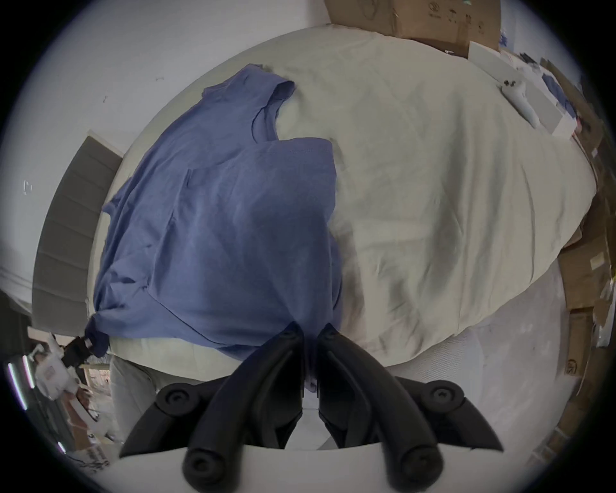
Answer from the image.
what depth is the surface at (368, 161) at

About 13.6 cm

How far is the surface at (453, 281) from the surface at (333, 217)?

About 9.7 cm

Find the distance between the surface at (236, 301) and the camera.

About 13.8 cm

camera-to-surface at (233, 132) minus camera-to-surface at (362, 217)?

About 7.4 cm

Let me know the depth of the surface at (453, 281).

About 9.4 cm

Give me the range from the camera to the surface at (333, 217).

About 13.1 cm

How far is the surface at (458, 279) from me, looking through this camera?

About 9.3 cm

